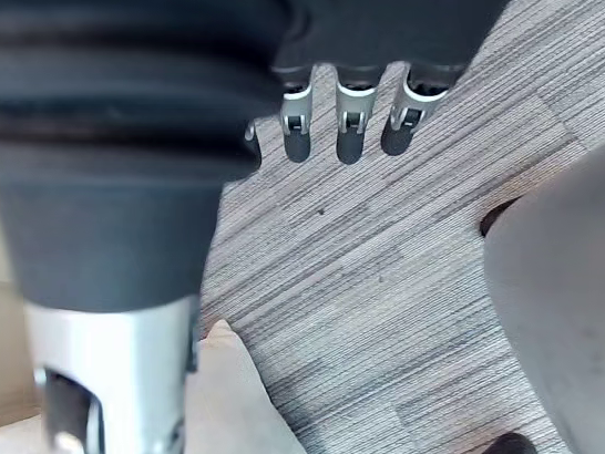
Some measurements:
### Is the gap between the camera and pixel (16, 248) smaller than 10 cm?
Yes

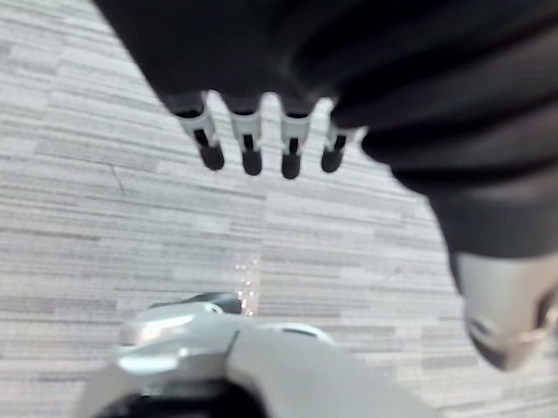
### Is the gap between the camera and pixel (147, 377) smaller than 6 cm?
No

